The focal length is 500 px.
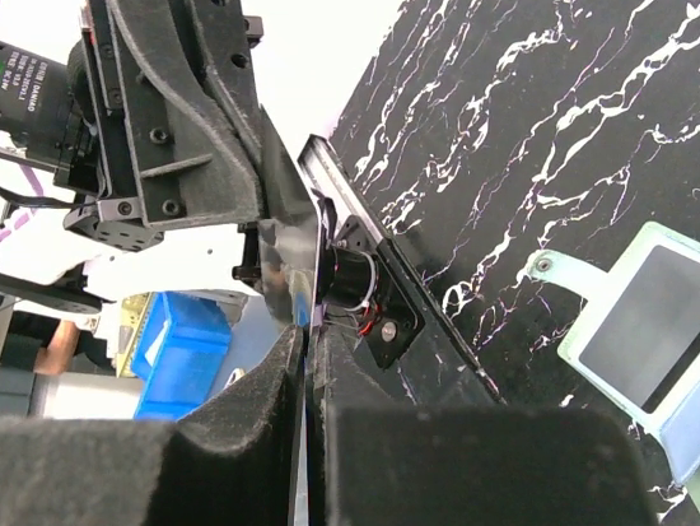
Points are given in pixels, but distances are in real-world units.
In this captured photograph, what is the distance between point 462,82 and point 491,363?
0.284m

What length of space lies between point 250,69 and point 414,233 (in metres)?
0.330

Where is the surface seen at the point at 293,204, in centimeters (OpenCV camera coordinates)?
(-1.7, -1.7, 14.6)

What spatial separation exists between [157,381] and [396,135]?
56.5 cm

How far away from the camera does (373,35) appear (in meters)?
0.682

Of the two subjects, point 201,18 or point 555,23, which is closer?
point 201,18

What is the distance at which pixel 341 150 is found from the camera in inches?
26.88

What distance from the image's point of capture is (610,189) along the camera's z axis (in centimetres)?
34.5

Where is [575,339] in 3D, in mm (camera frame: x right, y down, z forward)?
(147, 50, 327)

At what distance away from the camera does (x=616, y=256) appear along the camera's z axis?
0.330 meters

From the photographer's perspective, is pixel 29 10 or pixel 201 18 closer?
pixel 201 18

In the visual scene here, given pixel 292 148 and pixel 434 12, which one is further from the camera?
pixel 292 148

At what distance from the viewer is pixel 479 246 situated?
43.3 centimetres

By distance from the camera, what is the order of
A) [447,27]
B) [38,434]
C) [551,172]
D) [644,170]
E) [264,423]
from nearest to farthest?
[38,434]
[264,423]
[644,170]
[551,172]
[447,27]

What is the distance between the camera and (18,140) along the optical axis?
251 mm

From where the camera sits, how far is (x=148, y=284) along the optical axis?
507mm

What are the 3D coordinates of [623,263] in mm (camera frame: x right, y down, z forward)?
(170, 0, 315)

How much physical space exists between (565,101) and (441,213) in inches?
5.66

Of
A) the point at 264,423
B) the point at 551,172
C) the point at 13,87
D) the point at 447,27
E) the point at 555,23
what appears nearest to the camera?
the point at 264,423

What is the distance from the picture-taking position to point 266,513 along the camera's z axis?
7.0 cm

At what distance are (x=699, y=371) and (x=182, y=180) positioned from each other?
0.904 feet

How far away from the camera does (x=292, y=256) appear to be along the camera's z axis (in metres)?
0.149

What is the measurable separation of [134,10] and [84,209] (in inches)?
7.26
